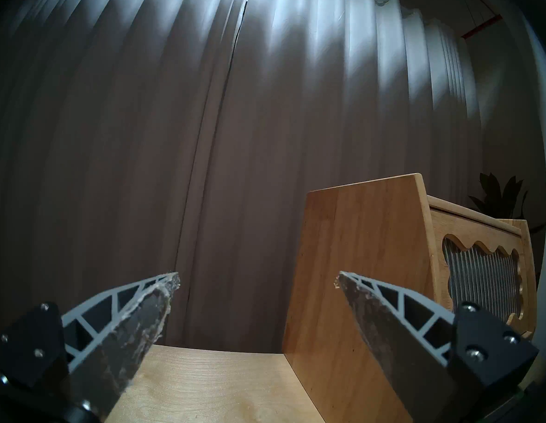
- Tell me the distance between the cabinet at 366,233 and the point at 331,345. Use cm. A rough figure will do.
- 19 cm
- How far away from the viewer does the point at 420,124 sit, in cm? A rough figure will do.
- 133 cm
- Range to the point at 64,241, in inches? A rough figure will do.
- 33 in
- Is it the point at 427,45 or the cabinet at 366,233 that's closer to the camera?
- The cabinet at 366,233
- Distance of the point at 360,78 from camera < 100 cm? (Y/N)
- N
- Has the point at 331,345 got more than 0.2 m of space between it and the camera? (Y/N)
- Y
